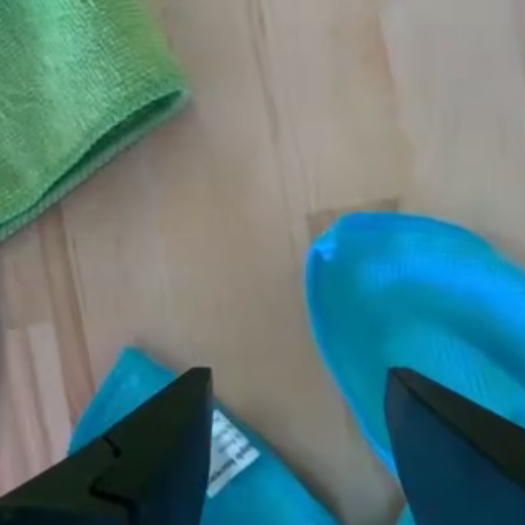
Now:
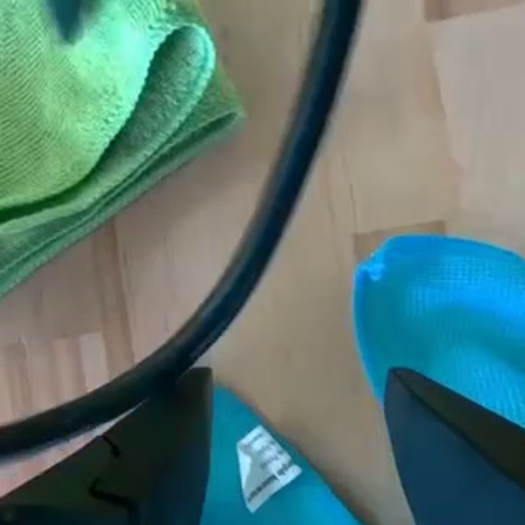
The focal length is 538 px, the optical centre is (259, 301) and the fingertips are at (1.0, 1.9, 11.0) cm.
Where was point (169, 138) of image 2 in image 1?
[114, 119]
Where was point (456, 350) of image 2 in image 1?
[409, 328]
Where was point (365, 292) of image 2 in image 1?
[317, 272]
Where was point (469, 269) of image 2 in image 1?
[422, 246]
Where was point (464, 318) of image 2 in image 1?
[418, 296]
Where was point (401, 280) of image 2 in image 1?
[354, 259]
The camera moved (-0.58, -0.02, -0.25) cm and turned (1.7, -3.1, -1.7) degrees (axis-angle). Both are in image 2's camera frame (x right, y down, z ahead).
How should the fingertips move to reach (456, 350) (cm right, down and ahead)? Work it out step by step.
Same point in image 1: (409, 328)
Lens distortion: small
Without the rotation = (409, 328) rotated by (-1.7, 3.1, 1.7) degrees = (440, 350)
Parallax in x = 440 − 456 = -16 px
Pixels from centre = 440 − 259 = 181 px
Depth = (focal length × move right − pixels from centre × move ahead) ÷ parallax = (538 × (-0.58) − 181 × (-0.25)) ÷ (-16) = (-312.04 − (-45.25)) ÷ (-16) = -266.79 ÷ (-16) = 16.7 cm
Right of the camera = (x − centre x) × depth ÷ focal length = (456 − 259) × 16.7 ÷ 538 = 6.1 cm
Down from the camera = (y − centre y) × depth ÷ focal length = (350 − 301) × 16.7 ÷ 538 = 1.5 cm
From the fingertips = (right, down, depth) − fingertips = (6.1, 1.5, 16.7) − (1.0, 1.9, 11.0) = (5.1, -0.4, 5.7) cm
Would closing now pinch that exact spot? no
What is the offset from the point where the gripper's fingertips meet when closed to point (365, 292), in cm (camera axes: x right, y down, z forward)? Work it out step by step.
Same point in image 1: (317, 272)
Lens distortion: small
Without the rotation = (317, 272) rotated by (-1.7, 3.1, 1.7) degrees = (347, 290)
Parallax in x = 347 − 365 = -18 px
Pixels from centre = 347 − 259 = 88 px
Depth = (focal length × move right − pixels from centre × move ahead) ÷ parallax = (538 × (-0.58) − 88 × (-0.25)) ÷ (-18) = (-312.04 − (-22)) ÷ (-18) = -290.04 ÷ (-18) = 16.1 cm
Right of the camera = (x − centre x) × depth ÷ focal length = (365 − 259) × 16.1 ÷ 538 = 3.2 cm
Down from the camera = (y − centre y) × depth ÷ focal length = (292 − 301) × 16.1 ÷ 538 = -0.3 cm
From the fingertips = (right, down, depth) − fingertips = (3.2, -0.3, 16.1) − (1.0, 1.9, 11.0) = (2.2, -2.2, 5.1) cm
Would closing now pinch that exact spot? no
